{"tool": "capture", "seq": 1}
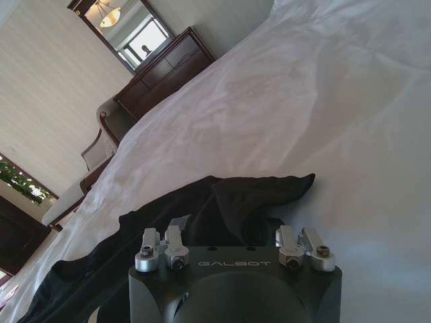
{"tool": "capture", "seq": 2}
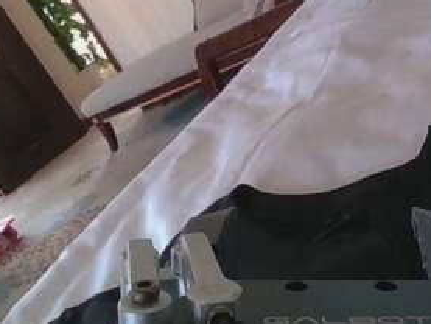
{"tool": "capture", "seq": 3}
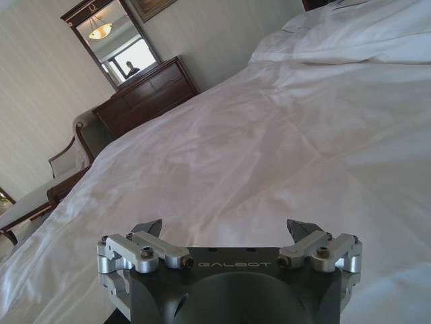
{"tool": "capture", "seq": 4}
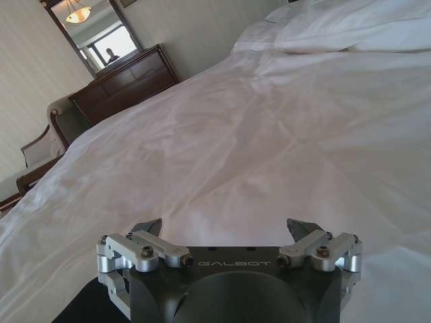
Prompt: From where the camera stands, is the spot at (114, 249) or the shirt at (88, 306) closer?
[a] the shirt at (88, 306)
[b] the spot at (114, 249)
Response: b

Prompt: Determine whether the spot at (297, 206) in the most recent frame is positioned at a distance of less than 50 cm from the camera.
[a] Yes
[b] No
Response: a

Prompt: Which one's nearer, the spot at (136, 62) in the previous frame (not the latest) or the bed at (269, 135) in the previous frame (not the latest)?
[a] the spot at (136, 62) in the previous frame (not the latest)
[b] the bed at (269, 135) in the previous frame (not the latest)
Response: b

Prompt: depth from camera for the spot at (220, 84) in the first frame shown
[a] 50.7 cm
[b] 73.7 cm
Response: b

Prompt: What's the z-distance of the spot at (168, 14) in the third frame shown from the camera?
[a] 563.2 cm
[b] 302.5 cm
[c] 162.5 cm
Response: b

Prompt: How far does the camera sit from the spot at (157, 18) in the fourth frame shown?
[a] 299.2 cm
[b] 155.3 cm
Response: a

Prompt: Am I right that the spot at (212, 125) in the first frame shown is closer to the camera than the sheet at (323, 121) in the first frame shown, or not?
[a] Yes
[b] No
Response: b

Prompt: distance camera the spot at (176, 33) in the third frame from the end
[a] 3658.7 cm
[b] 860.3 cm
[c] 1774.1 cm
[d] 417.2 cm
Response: d

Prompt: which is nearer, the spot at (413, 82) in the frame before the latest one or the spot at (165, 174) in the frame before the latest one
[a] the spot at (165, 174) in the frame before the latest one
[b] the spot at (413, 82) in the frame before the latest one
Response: b

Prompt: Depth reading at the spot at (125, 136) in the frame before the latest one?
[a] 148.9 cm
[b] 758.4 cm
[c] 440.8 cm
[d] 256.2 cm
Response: a

